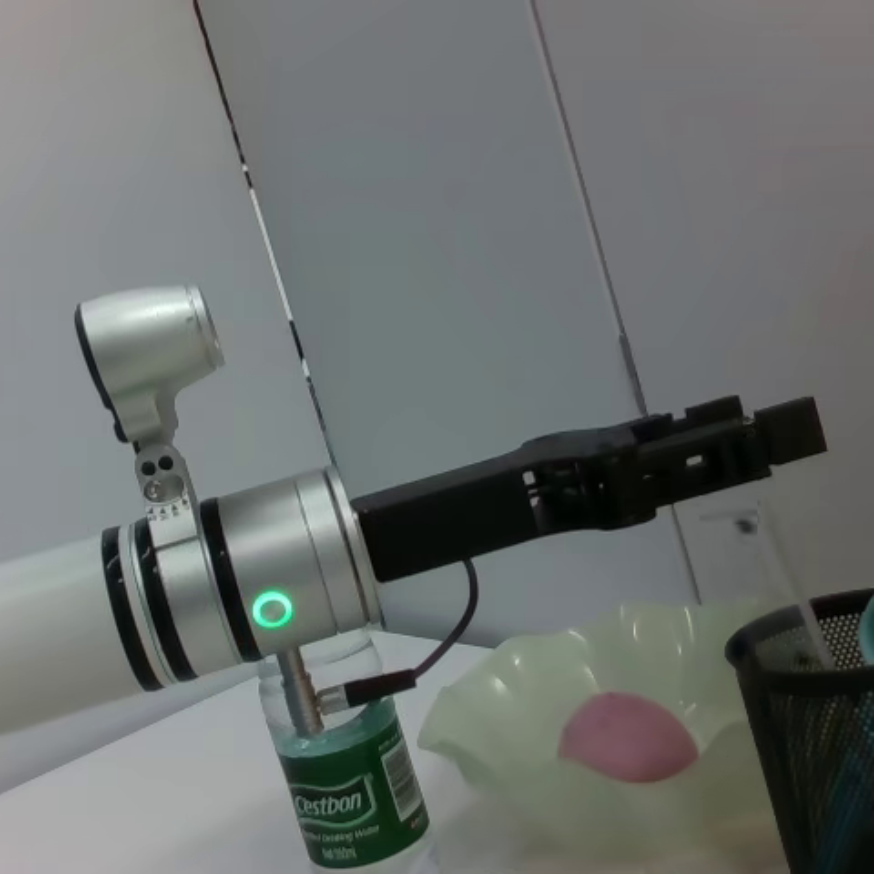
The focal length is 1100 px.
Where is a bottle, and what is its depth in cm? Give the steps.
Position in the image: (354, 787)
Endpoints: (287, 784), (406, 748)
Span in the image = √((406 − 287)² + (784 − 748)²) = 124 px
Actual span ≈ 5.6 cm
Depth = focal length × actual span / span in the image = 1100 × 5.6 / 124 = 49.7 cm
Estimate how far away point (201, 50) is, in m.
0.95
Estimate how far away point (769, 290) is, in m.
0.54
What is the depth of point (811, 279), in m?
0.52
